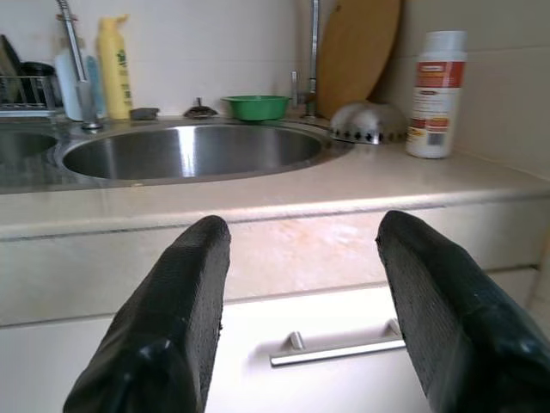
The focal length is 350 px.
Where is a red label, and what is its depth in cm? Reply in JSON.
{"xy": [432, 73], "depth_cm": 37.9}
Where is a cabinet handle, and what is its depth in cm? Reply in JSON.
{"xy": [298, 356], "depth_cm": 28.9}
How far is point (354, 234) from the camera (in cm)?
27.9
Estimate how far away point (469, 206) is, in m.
0.291
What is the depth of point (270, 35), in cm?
77.6
